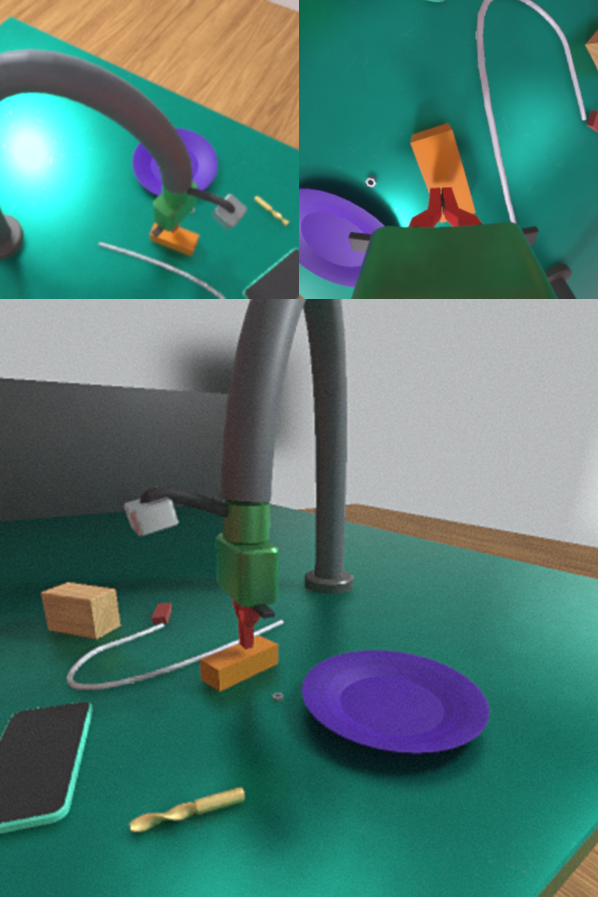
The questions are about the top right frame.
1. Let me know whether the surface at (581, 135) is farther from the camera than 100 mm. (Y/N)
Y
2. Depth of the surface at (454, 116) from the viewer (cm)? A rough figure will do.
about 18 cm
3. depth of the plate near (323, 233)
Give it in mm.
about 206 mm
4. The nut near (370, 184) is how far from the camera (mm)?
about 189 mm
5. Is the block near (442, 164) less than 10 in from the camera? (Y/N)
Y
